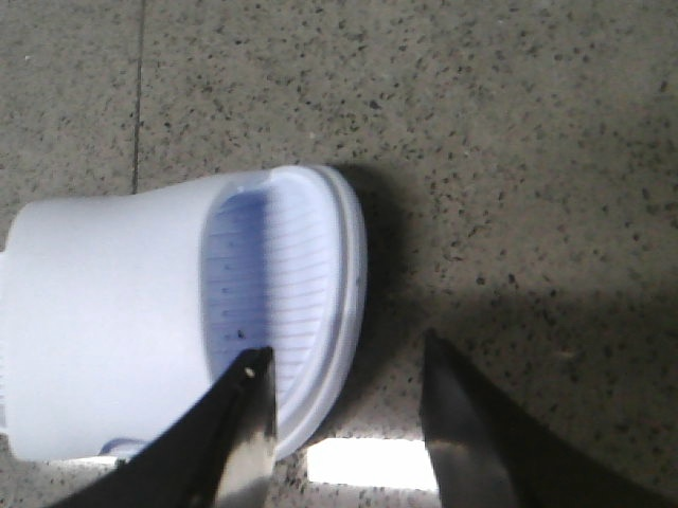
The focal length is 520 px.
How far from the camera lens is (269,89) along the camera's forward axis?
21.9cm

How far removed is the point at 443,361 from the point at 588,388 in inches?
2.73

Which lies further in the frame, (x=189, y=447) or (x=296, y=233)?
(x=296, y=233)

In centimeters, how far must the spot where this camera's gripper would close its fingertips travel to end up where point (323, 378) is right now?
4.0

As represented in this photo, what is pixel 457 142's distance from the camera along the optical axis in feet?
0.58

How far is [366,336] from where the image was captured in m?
0.18

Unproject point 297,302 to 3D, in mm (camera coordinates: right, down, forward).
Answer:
(-12, 19, 165)

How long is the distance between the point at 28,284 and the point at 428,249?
0.13 metres

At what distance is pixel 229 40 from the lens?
23.5 centimetres

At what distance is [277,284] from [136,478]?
0.11 metres

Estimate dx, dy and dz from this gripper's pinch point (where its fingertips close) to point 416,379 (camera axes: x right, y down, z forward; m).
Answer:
(0.023, 0.012, 0.052)

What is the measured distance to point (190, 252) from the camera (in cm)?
16.3

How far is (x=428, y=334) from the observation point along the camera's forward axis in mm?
168

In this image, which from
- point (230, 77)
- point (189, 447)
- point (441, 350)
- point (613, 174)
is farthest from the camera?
point (230, 77)

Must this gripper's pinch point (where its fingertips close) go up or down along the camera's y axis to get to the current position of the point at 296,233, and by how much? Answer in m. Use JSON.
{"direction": "up", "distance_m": 0.035}

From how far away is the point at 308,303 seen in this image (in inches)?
6.34

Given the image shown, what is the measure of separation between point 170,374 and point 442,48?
14.3 cm

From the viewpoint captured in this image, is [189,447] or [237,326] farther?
[237,326]

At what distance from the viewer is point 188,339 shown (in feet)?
0.52

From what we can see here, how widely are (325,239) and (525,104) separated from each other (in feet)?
0.26

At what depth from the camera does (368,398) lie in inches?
6.88

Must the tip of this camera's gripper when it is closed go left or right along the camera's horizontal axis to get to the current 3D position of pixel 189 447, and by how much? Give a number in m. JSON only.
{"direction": "left", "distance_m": 0.024}

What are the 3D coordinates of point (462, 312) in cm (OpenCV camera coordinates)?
(4.0, 2.3, 16.5)

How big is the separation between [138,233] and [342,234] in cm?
6.8

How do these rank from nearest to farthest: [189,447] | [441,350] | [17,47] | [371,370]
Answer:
[189,447] < [441,350] < [371,370] < [17,47]

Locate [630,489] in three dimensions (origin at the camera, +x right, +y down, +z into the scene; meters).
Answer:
(0.035, 0.029, 0.062)
